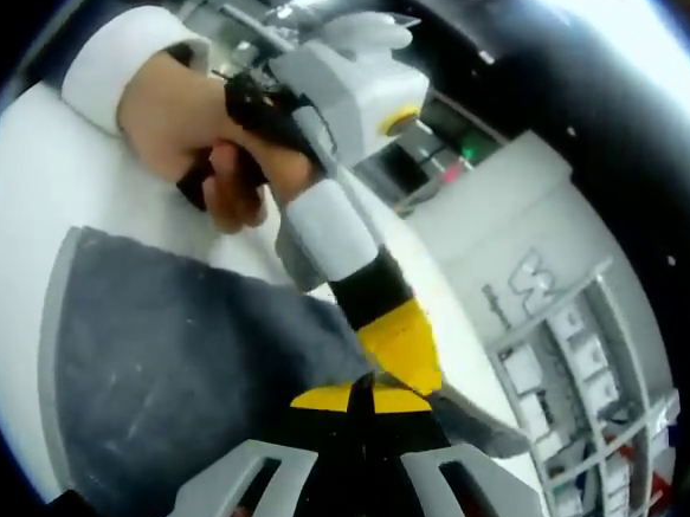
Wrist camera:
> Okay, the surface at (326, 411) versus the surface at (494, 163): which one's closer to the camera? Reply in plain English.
The surface at (326, 411) is in front.
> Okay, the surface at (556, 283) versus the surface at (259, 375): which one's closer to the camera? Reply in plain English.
The surface at (259, 375) is in front.
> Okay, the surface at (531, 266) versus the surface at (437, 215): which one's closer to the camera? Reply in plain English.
The surface at (531, 266) is in front.
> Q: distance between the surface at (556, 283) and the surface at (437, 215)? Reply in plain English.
About 1.58 m apart.
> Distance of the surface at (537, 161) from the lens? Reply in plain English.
Somewhere near 2.08 m.
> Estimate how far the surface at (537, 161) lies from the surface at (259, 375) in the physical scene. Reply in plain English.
Just about 3.23 m.
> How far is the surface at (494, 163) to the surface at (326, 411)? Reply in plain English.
Looks like 3.12 m.
